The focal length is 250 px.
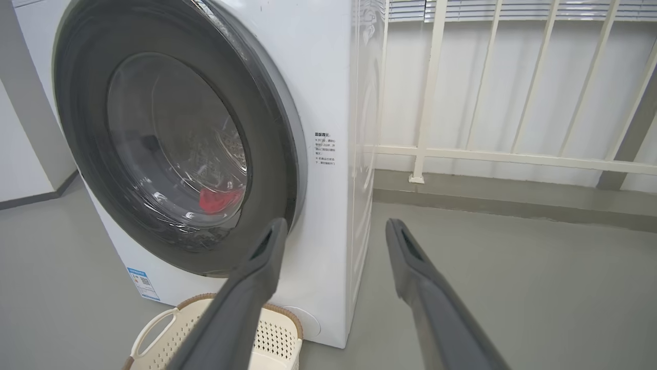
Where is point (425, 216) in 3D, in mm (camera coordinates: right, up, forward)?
(416, -131, 1043)

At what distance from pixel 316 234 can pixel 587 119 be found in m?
1.311

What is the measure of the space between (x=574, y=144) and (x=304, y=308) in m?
1.330

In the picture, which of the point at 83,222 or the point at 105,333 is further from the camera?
the point at 83,222

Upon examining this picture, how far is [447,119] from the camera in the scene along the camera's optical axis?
112.9cm

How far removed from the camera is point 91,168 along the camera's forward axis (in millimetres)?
478

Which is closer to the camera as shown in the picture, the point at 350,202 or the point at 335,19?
the point at 335,19

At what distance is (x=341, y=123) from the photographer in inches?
13.40

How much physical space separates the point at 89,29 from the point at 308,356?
714mm

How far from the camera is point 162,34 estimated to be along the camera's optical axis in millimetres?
332

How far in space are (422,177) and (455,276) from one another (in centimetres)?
54.8

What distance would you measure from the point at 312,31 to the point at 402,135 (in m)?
0.964

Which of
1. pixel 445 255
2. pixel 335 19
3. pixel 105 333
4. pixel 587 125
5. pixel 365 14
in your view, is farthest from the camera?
pixel 587 125

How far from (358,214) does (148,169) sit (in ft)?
1.476

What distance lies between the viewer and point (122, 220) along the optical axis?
50.8cm

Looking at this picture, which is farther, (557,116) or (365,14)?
(557,116)

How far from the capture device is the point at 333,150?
1.177 ft

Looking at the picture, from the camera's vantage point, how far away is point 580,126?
1.022 metres

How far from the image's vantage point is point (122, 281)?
0.785m

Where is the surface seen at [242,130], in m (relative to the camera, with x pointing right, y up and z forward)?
(-0.118, 0.077, 0.355)

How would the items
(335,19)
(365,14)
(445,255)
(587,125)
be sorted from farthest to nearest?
(587,125), (445,255), (365,14), (335,19)

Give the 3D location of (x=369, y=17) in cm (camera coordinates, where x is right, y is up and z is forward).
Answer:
(6.9, 26.4, 39.1)

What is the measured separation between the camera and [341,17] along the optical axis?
0.940 feet
